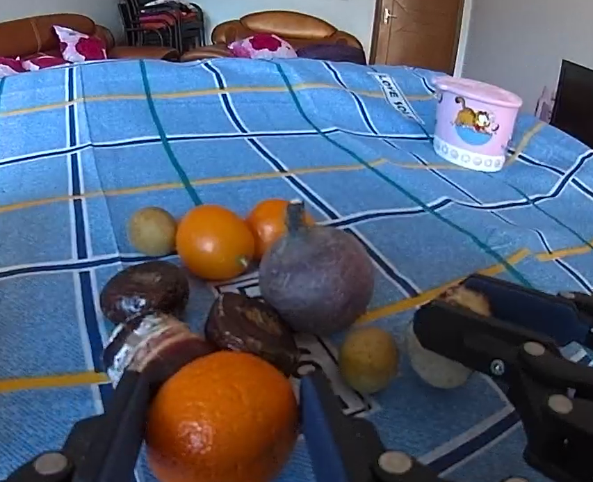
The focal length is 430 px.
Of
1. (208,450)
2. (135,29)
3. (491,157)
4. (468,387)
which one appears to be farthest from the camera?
(135,29)

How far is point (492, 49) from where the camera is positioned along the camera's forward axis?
10.994 ft

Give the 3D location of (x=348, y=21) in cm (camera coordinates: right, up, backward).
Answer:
(59.0, 217.2, -381.4)

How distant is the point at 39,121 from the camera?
329mm

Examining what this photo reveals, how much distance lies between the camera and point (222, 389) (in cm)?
10.1

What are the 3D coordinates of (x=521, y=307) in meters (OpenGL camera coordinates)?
(0.092, -0.024, -0.153)

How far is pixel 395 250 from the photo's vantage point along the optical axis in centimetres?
25.2

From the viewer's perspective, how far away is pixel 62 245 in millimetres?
213

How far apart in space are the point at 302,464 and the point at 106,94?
0.381 meters

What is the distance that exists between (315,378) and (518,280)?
0.184m

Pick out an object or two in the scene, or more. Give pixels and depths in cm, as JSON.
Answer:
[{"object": "big orange", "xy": [223, 428], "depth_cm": 9.4}, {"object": "worktop", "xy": [374, 160], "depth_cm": 37.3}]

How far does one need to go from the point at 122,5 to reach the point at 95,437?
14.221ft

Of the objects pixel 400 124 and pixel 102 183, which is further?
pixel 400 124

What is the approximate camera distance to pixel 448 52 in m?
3.896

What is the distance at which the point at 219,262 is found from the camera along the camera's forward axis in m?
0.196

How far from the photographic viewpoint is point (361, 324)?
7.68 inches

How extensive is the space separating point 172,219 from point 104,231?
49 millimetres

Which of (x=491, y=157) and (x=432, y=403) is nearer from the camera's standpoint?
(x=432, y=403)
